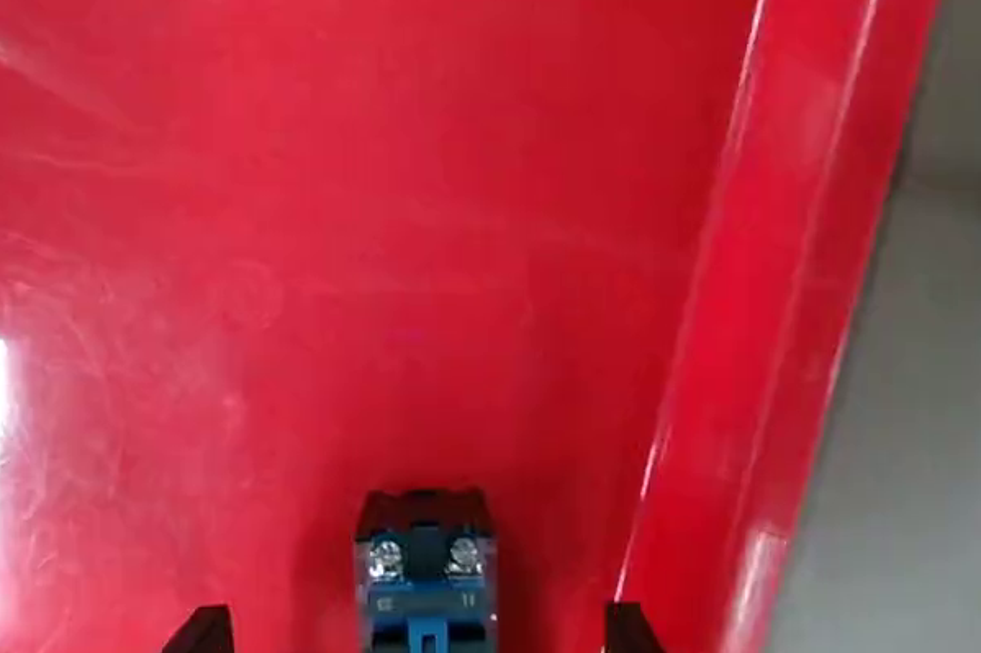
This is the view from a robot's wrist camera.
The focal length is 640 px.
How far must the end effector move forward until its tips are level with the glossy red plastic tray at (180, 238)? 0.8 centimetres or so.
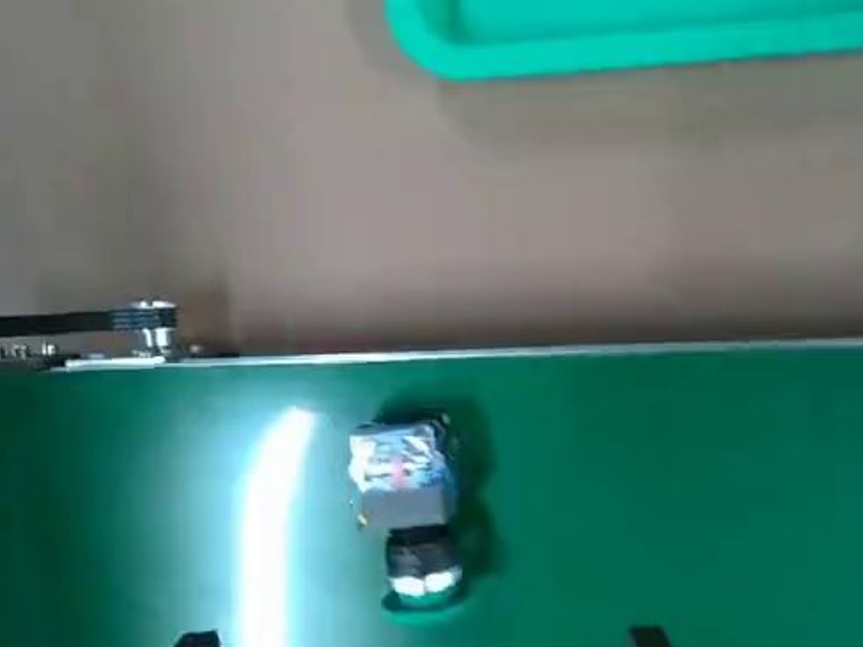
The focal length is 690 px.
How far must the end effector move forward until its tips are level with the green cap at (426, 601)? 11.8 centimetres or so.
